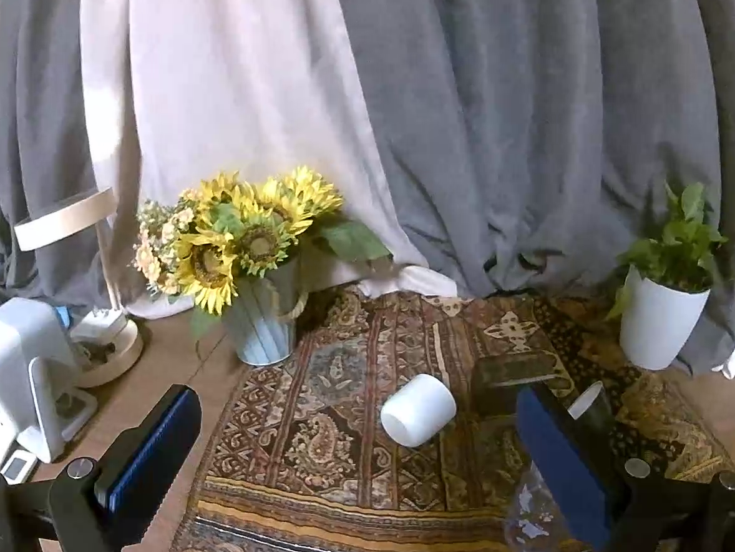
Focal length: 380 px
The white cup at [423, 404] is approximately 8.3 centimetres in width.
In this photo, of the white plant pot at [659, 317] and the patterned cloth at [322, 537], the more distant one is the white plant pot.
